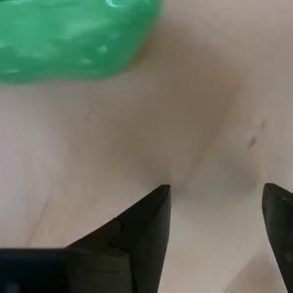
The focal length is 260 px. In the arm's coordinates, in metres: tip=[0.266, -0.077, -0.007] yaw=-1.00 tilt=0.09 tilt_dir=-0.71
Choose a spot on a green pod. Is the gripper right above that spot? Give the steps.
Green pod: at (29, 41)
Going straight down, the gripper lands at: (210, 193)
Offset right in the picture ≈ -0.051 m
Offset up in the picture ≈ 0.059 m
Picture right, in the arm's axes = (cos(yaw), sin(yaw)) = (cos(-1.00), sin(-1.00)) = (0.540, -0.841)
Picture up, in the arm's axes = (-sin(yaw), cos(yaw)) = (0.841, 0.540)
Move = offset right · picture right + offset up · picture up = -0.051 · (0.540, -0.841) + 0.059 · (0.841, 0.540) = (0.022, 0.075) m
New position = tip + move = (0.266, -0.077) + (0.022, 0.075) = (0.288, -0.002) m
Length of the move = √(0.022² + 0.075²) = 0.078 m
Lined up (within 0.02 m)? 0.078 ≥ 0.02, so no
